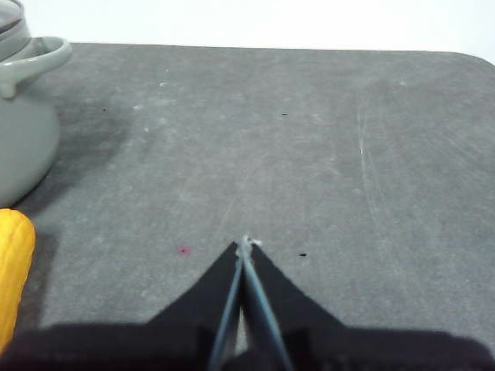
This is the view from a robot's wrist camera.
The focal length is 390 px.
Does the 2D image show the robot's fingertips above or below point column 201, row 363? The robot's fingertips appear above point column 201, row 363 in the 2D image.
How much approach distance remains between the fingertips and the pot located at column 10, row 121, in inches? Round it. 7 in along the approach axis.
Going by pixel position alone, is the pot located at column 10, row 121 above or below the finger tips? In the shot, the pot located at column 10, row 121 is above the finger tips.
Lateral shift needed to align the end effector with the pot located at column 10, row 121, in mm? Maybe 172 mm to the left.
